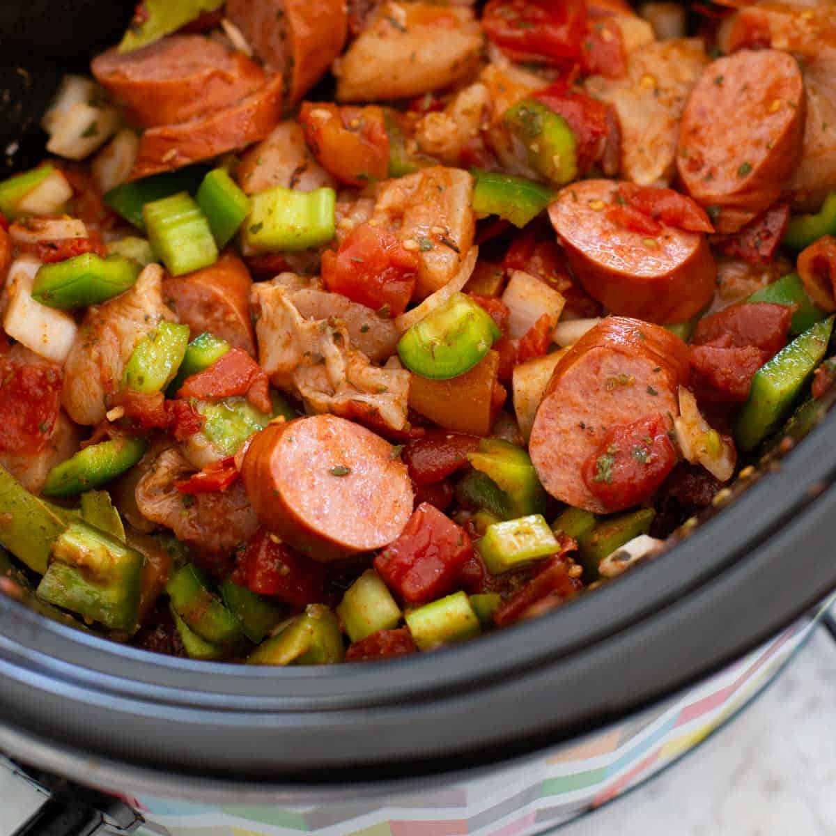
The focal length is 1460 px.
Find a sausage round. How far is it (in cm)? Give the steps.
Location: (602, 398)
Opposite edges: (540, 481), (657, 325)
Span in pixels = √((657 - 540)² + (481 - 325)²) = 195 px
Physical span ≈ 3.6 cm
Depth = focal length × physical span / span in pixels = 1460 × 3.6 / 195 = 27.0 cm
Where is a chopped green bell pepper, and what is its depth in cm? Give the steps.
Location: (95, 577)
Opposite edges: (55, 540), (137, 617)
Span in pixels = √((137 - 55)² + (617 - 540)²) = 112 px
Physical span ≈ 2.1 cm
Depth = focal length × physical span / span in pixels = 1460 × 2.1 / 112 = 27.4 cm
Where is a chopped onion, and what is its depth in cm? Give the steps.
Location: (702, 439)
Opposite edges: (678, 389), (728, 479)
Span in pixels = √((728 - 678)² + (479 - 389)²) = 103 px
Physical span ≈ 1.9 cm
Depth = focal length × physical span / span in pixels = 1460 × 1.9 / 103 = 26.9 cm
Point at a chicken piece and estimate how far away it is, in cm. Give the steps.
Location: (109, 346)
Opposite edges: (70, 416), (158, 264)
Span in pixels = √((158 - 70)² + (416 - 264)²) = 176 px
Physical span ≈ 3.5 cm
Depth = focal length × physical span / span in pixels = 1460 × 3.5 / 176 = 29.0 cm
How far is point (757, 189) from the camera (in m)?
0.303
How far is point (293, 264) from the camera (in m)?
0.309
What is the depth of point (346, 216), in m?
0.307
